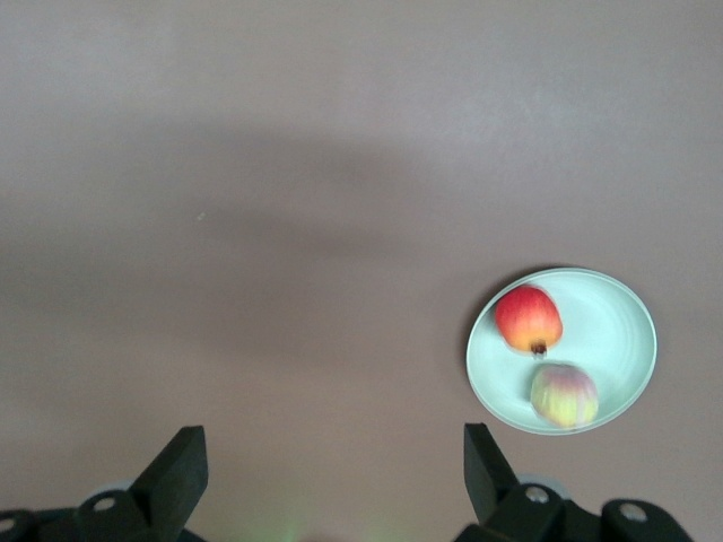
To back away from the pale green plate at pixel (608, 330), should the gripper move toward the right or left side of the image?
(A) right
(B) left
B
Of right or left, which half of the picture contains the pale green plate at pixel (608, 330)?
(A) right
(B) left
A
